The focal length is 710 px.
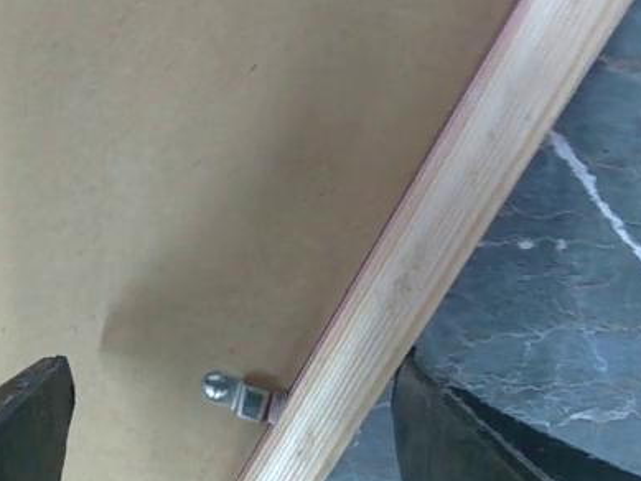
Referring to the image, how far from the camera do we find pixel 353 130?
6.07 inches

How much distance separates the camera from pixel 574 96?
0.495 ft

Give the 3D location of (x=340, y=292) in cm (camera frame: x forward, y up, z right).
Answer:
(16.2, -1.2, 0.4)

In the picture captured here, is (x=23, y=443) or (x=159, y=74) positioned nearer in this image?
(x=23, y=443)

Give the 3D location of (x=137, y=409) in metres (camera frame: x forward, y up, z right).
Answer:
(0.170, -0.042, -0.045)

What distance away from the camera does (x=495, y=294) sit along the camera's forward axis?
161mm

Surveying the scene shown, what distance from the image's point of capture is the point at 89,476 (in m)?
0.175

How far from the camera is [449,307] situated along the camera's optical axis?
16.2cm

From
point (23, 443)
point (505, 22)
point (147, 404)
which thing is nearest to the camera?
point (23, 443)

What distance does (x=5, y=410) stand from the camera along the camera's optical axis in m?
0.102

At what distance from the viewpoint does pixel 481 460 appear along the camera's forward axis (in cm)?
9.4

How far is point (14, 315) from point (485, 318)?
0.112 metres

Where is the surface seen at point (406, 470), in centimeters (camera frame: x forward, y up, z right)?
(13.5, -4.4, 1.6)

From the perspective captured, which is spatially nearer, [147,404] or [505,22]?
[505,22]

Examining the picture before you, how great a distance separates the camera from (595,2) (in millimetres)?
145

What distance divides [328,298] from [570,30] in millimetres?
73

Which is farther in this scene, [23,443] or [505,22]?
[505,22]

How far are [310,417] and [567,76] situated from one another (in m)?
0.091

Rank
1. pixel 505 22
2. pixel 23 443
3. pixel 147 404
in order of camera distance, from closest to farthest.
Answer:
1. pixel 23 443
2. pixel 505 22
3. pixel 147 404

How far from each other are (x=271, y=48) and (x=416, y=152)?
37mm

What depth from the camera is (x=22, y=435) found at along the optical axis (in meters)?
0.105

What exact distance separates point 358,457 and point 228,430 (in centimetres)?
3.2

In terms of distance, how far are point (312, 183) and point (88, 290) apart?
0.194 feet
